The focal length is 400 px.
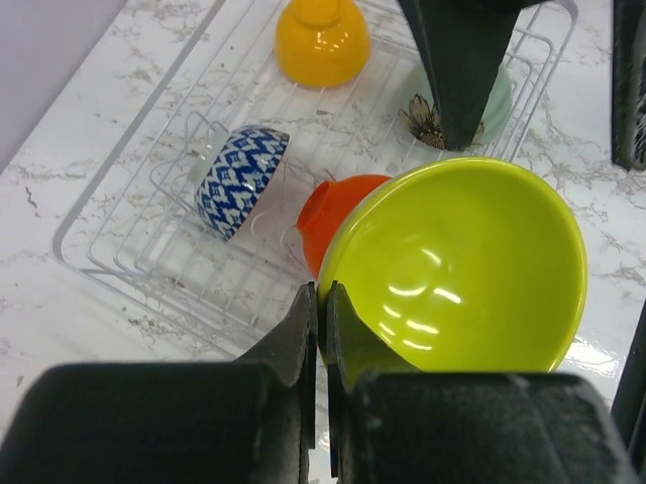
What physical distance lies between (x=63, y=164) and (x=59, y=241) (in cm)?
9.6

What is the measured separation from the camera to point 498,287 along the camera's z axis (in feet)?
0.581

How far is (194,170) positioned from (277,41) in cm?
18.8

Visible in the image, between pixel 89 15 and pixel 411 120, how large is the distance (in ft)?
1.397

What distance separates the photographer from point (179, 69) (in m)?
0.490

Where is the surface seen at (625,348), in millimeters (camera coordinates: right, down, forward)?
(282, 100, 372)

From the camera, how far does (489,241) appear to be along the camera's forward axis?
6.83 inches

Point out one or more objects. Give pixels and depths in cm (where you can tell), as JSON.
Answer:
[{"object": "pale mint bowl", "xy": [497, 96]}, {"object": "lime green bowl", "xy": [464, 266], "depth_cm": 18.1}, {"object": "blue-white zigzag bowl", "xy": [240, 180], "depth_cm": 31.1}, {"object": "red-orange bowl", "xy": [333, 216], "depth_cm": 29.8}, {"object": "yellow-orange bowl", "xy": [323, 41], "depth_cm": 40.8}, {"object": "clear dish rack", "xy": [122, 253]}]

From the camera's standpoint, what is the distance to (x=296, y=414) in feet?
0.170

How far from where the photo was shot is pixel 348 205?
29.8 cm

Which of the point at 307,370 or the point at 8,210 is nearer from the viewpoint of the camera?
the point at 307,370

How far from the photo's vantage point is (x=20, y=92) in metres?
0.457

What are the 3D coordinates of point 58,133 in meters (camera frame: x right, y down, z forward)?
(-0.331, -0.134, 0.478)

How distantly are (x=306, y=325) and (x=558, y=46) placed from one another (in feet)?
1.700

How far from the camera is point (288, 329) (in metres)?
0.098

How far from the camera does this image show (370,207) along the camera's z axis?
0.441 feet

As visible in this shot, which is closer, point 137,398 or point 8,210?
point 137,398
